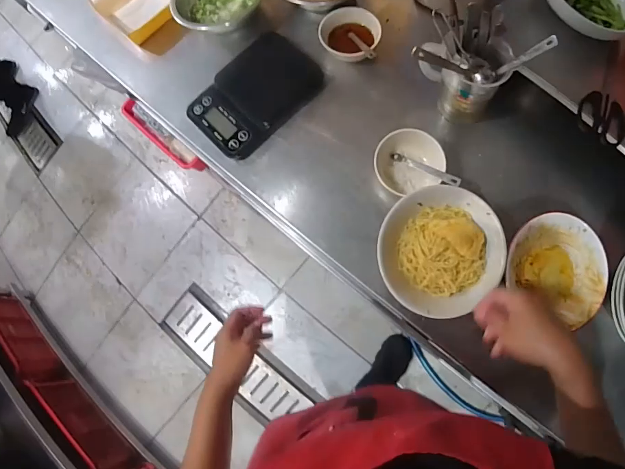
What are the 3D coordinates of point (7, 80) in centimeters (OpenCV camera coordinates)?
(-164.0, -79.6, 171.8)

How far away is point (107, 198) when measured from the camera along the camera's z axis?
1.569 meters

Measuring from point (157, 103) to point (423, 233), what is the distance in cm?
46.8

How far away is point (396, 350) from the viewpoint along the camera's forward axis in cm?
130.7

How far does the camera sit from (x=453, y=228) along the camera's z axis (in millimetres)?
498

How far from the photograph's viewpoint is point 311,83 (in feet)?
1.983

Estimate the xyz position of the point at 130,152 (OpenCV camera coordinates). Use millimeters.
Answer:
(-754, -334, 1621)

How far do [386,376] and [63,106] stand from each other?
188.5 centimetres

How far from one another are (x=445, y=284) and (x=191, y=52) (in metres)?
0.552

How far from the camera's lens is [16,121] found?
172.9 centimetres

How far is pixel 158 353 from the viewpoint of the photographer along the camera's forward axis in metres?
1.424

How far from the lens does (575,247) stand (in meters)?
0.496

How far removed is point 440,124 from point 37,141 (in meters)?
1.905

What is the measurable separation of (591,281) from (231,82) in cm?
60.0

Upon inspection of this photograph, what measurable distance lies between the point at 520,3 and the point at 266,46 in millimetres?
405

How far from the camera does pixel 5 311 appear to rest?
4.157ft

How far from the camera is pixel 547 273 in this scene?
1.683 feet

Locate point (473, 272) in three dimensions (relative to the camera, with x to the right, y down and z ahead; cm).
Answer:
(19.9, 4.8, 49.9)
